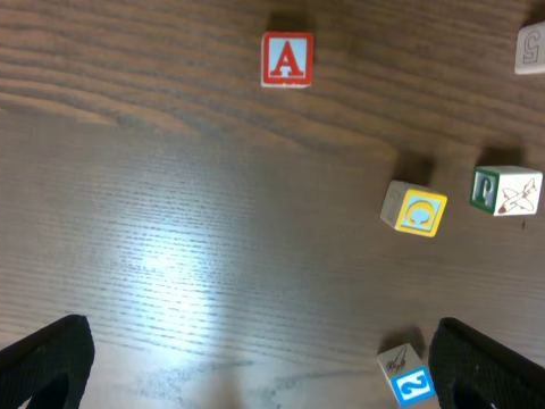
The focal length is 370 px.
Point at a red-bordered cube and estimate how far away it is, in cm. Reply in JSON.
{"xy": [286, 47], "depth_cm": 21.8}
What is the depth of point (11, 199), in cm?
26.7
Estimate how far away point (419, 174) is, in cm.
27.3
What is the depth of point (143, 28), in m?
0.241
